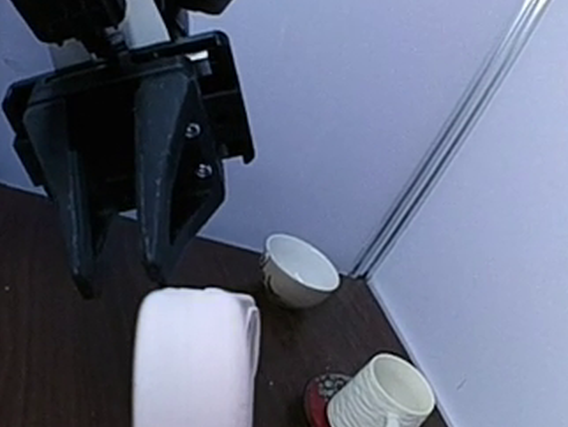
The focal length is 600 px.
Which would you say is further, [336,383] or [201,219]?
[336,383]

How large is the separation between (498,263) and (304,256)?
0.289 metres

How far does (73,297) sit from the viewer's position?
0.622m

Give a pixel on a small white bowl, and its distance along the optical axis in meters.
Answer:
(297, 267), 0.844 meters

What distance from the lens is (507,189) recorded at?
873 mm

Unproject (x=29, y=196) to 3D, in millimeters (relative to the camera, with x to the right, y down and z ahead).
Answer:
(-329, -25, 730)

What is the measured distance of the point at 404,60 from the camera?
89.2 cm

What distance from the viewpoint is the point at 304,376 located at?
72.0 cm

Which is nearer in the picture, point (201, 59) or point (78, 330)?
point (201, 59)

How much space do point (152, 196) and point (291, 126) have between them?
0.712 m

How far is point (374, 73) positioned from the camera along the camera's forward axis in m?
0.889

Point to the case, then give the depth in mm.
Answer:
[194,419], 53 mm

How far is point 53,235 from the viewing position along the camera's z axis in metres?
0.694

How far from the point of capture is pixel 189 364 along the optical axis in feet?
0.180

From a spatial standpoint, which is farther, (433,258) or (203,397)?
(433,258)

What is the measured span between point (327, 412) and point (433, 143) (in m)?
0.525

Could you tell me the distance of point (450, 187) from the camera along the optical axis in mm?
974

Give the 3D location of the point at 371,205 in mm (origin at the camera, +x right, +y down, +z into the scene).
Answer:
(151, -14, 1033)

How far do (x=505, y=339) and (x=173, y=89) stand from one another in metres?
0.717
